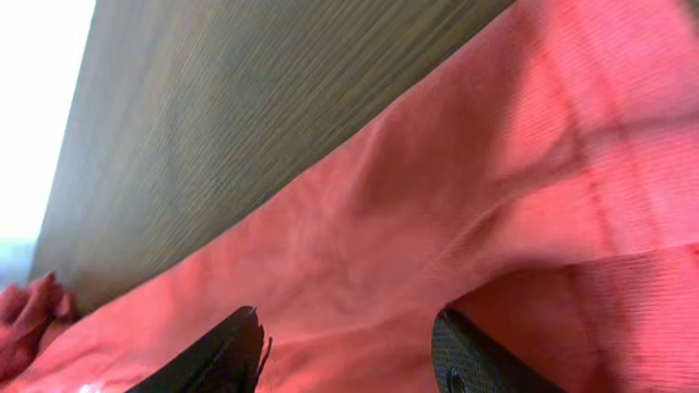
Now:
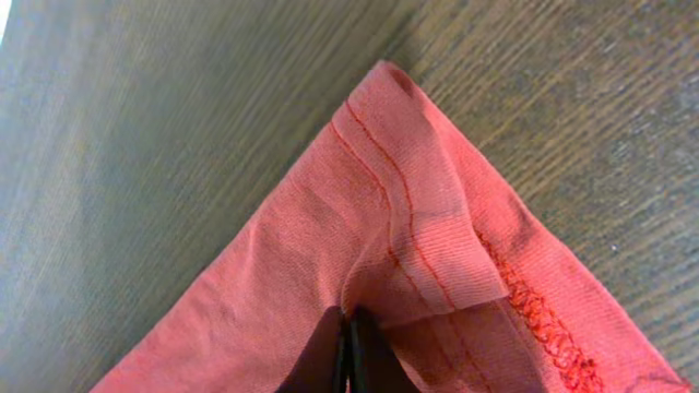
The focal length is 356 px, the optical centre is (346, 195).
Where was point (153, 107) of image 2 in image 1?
out of view
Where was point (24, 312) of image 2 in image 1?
[123, 190]
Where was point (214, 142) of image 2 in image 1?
[323, 25]
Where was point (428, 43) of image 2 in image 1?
out of view
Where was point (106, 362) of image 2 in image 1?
[190, 243]
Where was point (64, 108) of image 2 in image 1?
out of view
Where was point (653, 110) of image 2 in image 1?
out of view
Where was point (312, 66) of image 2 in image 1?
out of view
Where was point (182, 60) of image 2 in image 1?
out of view
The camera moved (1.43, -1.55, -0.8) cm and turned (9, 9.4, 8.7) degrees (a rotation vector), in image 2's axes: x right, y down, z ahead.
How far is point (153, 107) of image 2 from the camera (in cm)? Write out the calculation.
In image 1: out of view, so can't triangulate
Estimated depth ≈ 15.1 cm
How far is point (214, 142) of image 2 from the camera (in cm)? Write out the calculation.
In image 1: (323, 25)
Lens distortion: small
With the camera's turn undone = (323, 25) rotated by (-9, -9.4, -8.7) degrees = (246, 95)
Disparity in y = 95 - 142 = -47 px
Pixels from centre = 95 - 195 = -100 px
Depth = (focal length × move down - pixels from centre × move ahead) / disparity = (356 × (-1.55) - (-100) × (-0.8)) / (-47) = (-551.8 - 80) / (-47) = -631.8 / (-47) = 13.4 cm
